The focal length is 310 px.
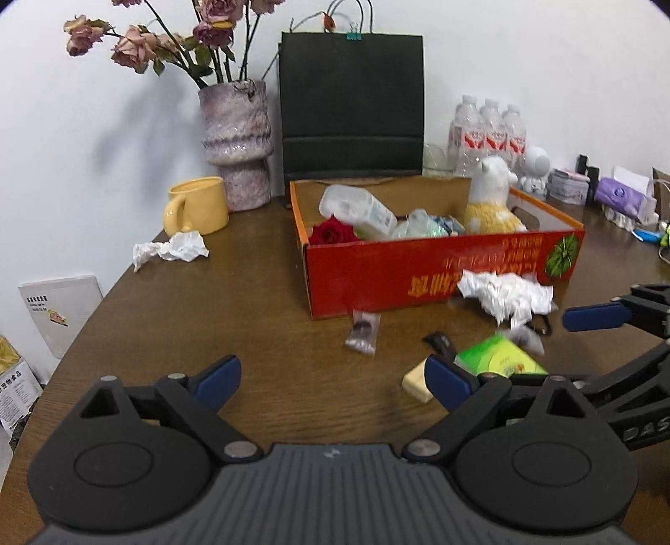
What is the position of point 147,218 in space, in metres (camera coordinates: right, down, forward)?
(-0.453, -0.152, 0.656)

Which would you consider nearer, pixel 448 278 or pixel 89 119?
pixel 448 278

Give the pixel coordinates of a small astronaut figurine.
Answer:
(535, 166)

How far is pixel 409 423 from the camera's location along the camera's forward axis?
0.180 m

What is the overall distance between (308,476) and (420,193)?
1.565 feet

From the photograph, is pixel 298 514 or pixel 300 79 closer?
pixel 298 514

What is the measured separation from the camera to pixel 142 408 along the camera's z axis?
0.263ft

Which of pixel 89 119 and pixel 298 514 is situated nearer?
pixel 298 514

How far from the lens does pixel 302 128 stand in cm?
49.8

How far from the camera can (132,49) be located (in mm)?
278

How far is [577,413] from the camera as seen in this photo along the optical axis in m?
0.064

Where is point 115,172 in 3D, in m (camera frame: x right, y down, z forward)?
(-0.523, -0.261, 0.587)

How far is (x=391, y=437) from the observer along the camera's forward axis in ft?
0.569

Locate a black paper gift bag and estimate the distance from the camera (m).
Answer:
(351,105), 0.489 m

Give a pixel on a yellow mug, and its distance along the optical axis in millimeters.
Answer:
(197, 206), 444 millimeters

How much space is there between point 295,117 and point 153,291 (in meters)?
0.366

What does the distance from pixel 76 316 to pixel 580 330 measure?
1.173m

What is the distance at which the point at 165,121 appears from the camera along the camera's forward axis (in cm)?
55.4

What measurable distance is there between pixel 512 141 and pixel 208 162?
65.9 centimetres

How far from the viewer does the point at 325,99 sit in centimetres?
48.0
